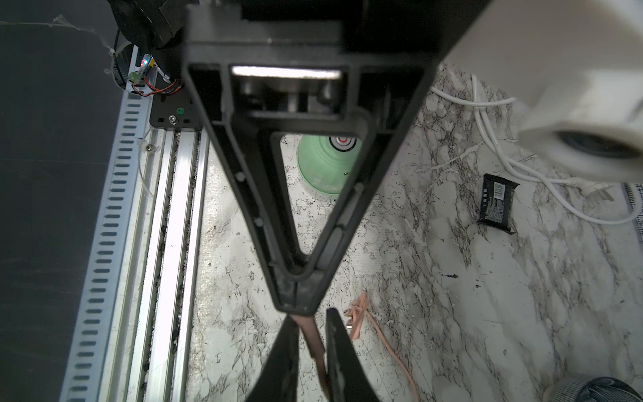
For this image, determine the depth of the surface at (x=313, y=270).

Looks like 8.2 centimeters.

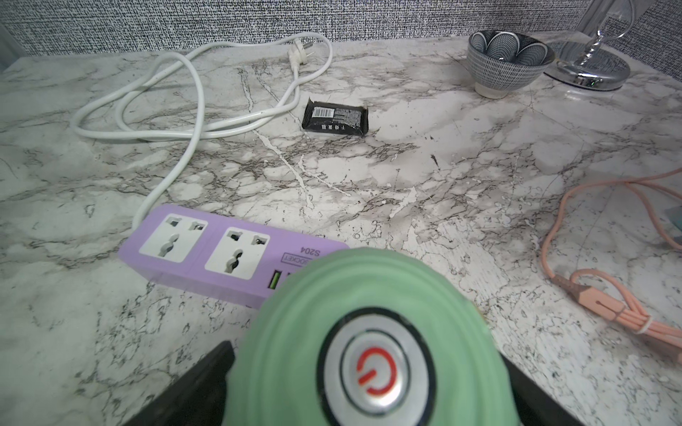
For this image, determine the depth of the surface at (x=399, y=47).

Looks like 45.5 centimeters.

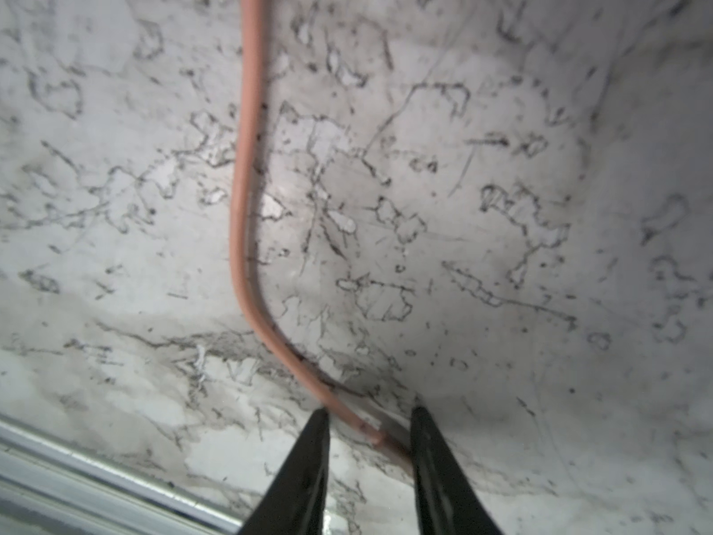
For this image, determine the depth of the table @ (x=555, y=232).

Looks like 6.6 centimeters.

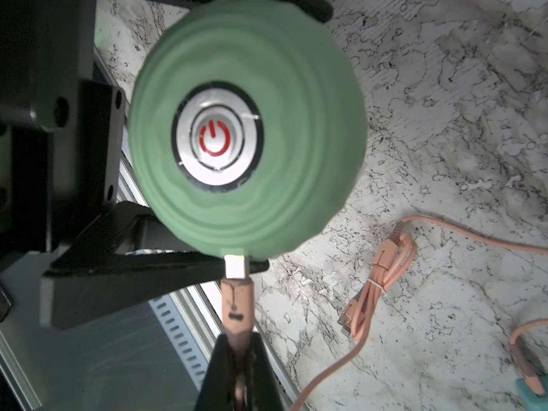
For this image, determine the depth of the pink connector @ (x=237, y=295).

Looks like 8.4 centimeters.

